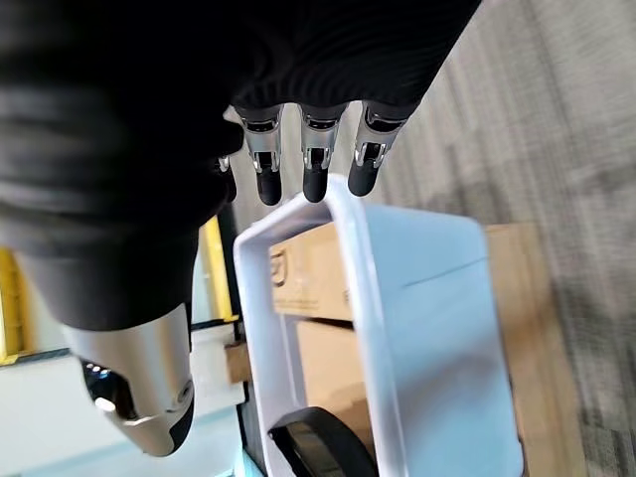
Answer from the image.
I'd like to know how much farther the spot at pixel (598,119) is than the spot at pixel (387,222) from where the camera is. 105 millimeters
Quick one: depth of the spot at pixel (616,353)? 450 millimeters
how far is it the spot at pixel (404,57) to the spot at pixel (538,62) 604 millimeters
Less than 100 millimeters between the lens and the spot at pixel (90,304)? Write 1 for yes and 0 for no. 1
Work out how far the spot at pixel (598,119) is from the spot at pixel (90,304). 625 millimeters
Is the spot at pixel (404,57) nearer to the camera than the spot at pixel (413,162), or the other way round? The spot at pixel (404,57)
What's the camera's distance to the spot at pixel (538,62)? 489 millimeters
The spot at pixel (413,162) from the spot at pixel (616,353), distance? 487 millimeters
